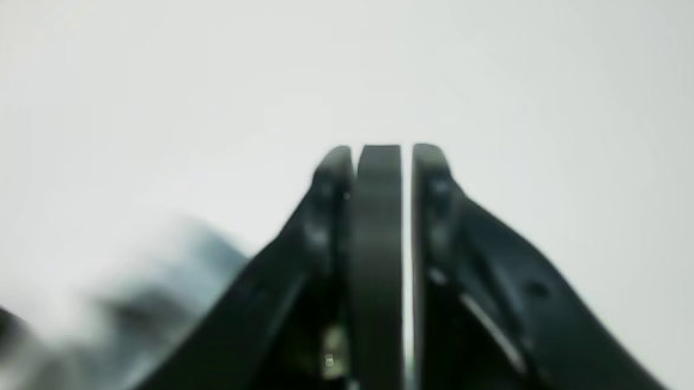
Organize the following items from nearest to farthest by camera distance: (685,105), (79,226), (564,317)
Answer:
(564,317)
(685,105)
(79,226)

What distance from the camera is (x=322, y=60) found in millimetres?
318

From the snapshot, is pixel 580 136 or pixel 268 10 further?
pixel 268 10

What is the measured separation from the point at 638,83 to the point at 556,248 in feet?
0.24

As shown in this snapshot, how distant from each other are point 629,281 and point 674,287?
0.048ft

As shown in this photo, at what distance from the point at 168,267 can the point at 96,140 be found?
92mm

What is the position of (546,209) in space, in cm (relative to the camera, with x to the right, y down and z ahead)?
(7.5, 0.6, 24.0)

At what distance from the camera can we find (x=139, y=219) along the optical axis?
32.7cm

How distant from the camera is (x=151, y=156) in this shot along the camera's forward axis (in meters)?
0.34

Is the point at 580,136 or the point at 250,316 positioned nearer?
the point at 250,316

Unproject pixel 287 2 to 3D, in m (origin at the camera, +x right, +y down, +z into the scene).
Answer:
(-0.028, -0.096, 0.342)

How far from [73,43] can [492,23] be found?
9.55 inches

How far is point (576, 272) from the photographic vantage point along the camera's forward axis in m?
0.23

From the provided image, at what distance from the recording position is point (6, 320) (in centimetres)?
33.7

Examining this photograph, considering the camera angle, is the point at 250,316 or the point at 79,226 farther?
the point at 79,226

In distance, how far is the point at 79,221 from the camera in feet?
1.13

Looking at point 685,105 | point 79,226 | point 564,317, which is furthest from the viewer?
point 79,226

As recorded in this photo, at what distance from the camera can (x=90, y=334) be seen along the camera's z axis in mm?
314

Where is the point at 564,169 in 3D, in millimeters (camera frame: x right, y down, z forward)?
(83, -10, 244)

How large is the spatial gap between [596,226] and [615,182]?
0.74 inches

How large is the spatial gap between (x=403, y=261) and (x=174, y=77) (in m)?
0.29

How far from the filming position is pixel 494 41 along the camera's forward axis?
0.28 meters

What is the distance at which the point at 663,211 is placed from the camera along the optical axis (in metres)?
0.22
